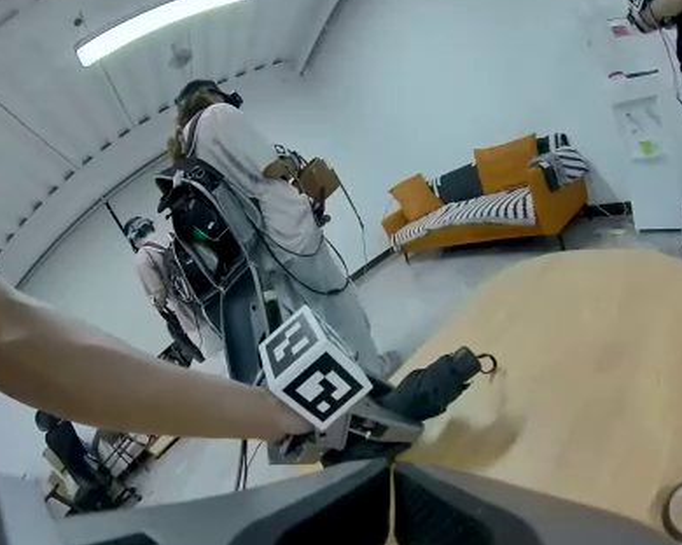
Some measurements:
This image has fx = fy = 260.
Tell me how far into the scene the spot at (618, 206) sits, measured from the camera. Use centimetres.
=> 118.3
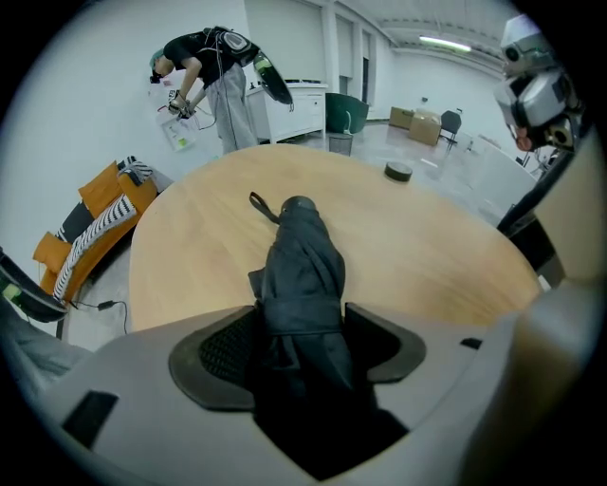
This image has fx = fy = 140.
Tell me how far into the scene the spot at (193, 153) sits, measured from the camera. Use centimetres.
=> 105.5
